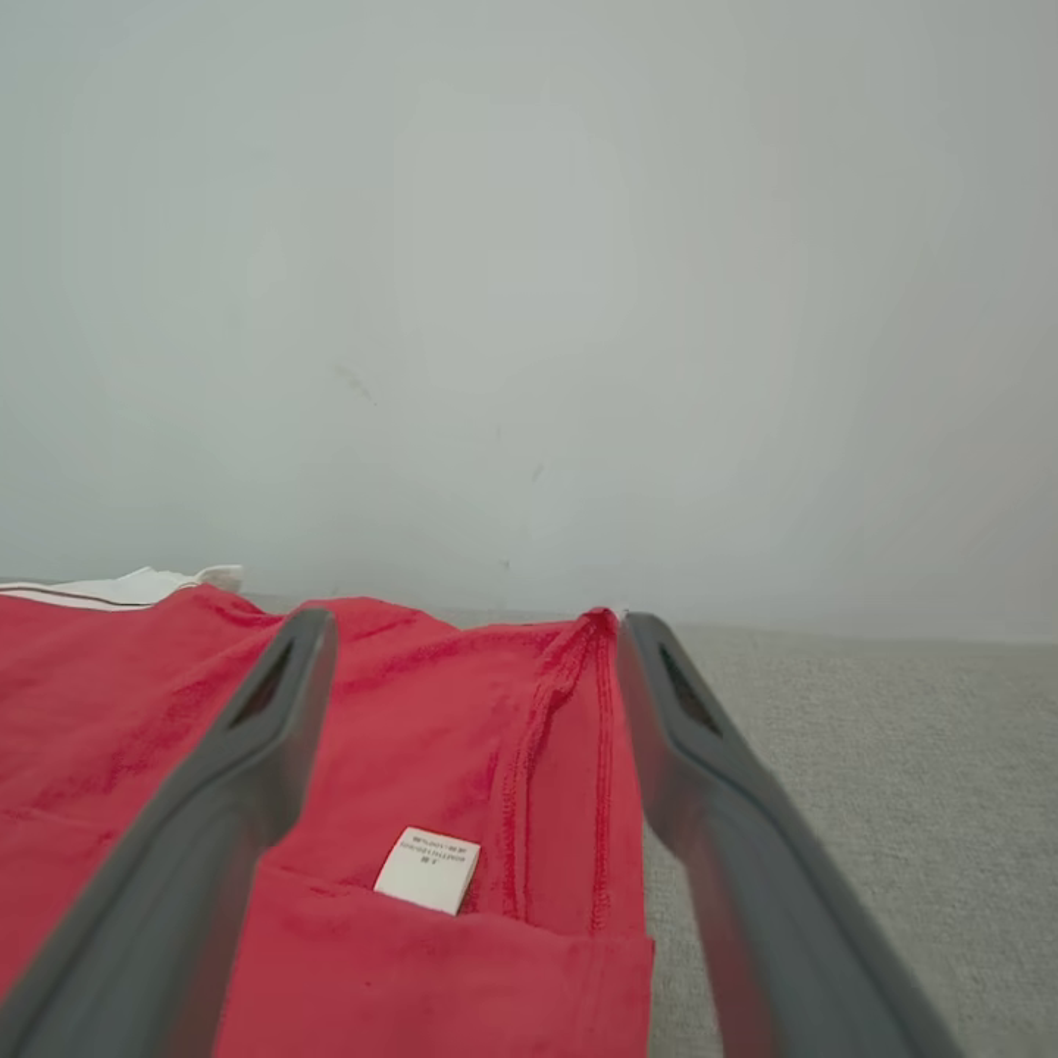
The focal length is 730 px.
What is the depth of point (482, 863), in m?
0.23
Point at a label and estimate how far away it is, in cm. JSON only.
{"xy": [426, 870], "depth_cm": 22.7}
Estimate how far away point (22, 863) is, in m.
0.23
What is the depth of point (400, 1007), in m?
0.19
